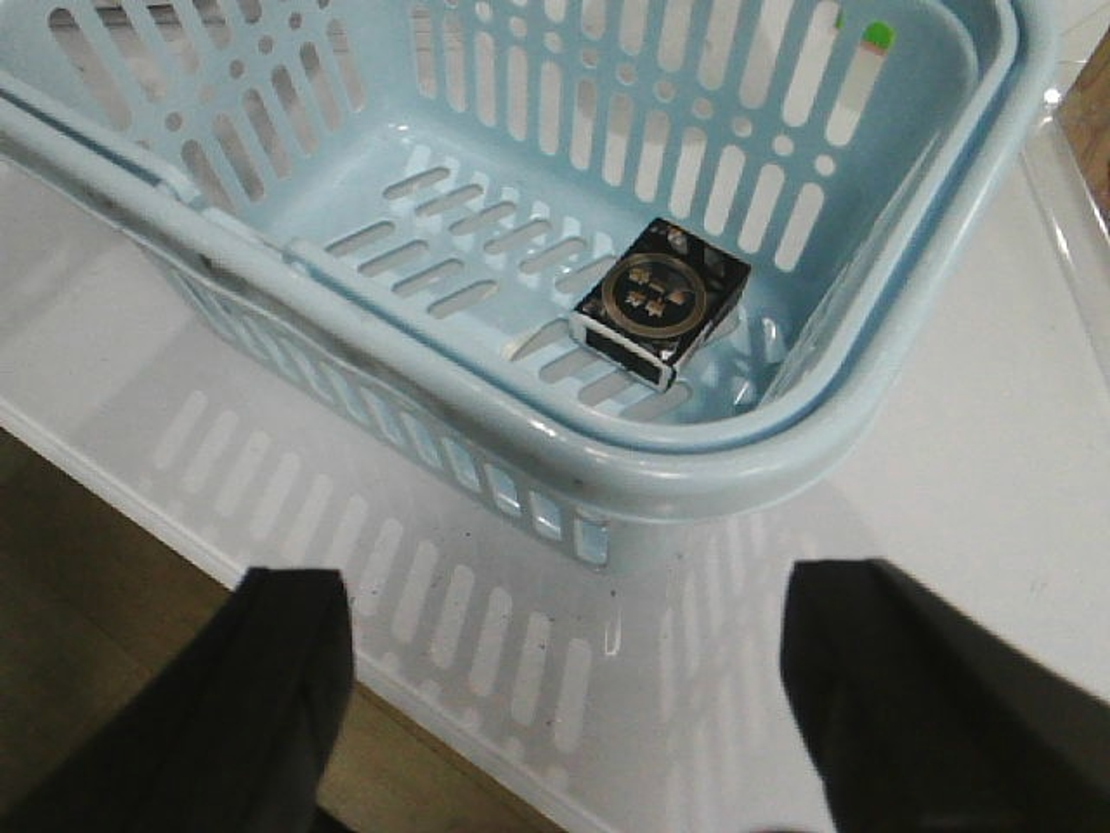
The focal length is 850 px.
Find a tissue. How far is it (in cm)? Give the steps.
Position in the image: (659, 299)
Edges: (610, 360), (708, 243)
Size in pixels = sqrt((708 - 610)^2 + (360 - 243)^2) = 153 px
Physical size: about 7.4 cm
Depth = focal length * physical size / size in pixels = 850 * 7.4 / 153 = 41.1 cm
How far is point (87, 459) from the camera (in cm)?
38.4
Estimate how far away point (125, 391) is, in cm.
40.0
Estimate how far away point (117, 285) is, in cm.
42.8
